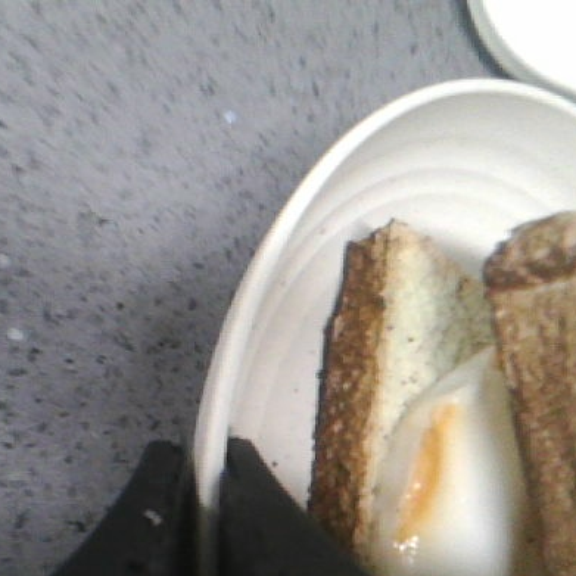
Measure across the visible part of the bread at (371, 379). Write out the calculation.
Physical size ≈ 6.2 cm
Edges: (309, 493), (441, 253)
Size in pixels = √((441 - 309)² + (493 - 253)²) = 274 px
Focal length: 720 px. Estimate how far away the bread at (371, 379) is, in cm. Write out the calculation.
Distance = focal length · physical size / size in pixels = 720 · 6.2 / 274 = 16.3 cm
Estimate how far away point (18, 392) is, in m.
0.166
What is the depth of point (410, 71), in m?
0.214
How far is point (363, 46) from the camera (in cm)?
21.1
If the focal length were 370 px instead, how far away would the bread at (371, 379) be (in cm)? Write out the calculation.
Distance = focal length · physical size / size in pixels = 370 · 6.2 / 274 = 8.4 cm
